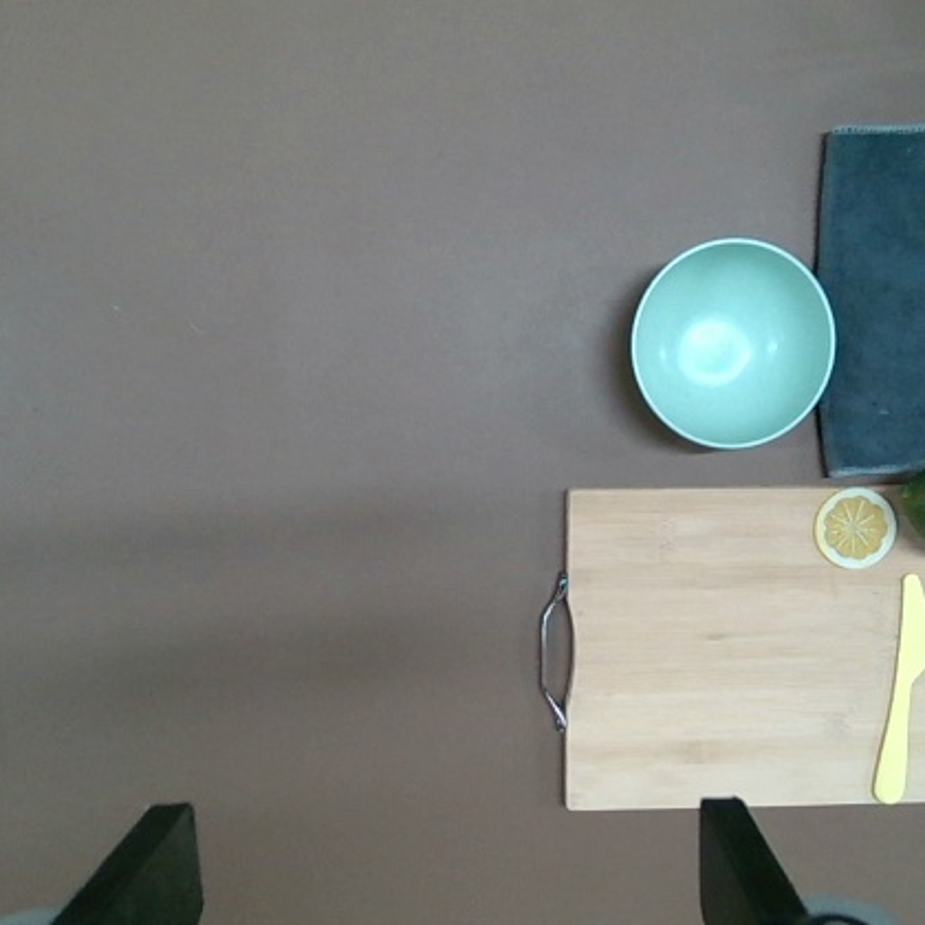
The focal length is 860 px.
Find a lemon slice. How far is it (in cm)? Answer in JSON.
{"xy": [855, 529], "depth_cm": 60.6}
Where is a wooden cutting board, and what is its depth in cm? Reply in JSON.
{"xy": [745, 657], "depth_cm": 61.6}
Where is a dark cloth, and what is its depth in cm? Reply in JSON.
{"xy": [904, 296], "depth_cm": 59.4}
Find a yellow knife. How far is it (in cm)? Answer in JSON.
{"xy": [899, 690], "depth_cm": 62.2}
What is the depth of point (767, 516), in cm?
60.6
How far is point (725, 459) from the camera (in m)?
0.60
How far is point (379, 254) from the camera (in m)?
0.58
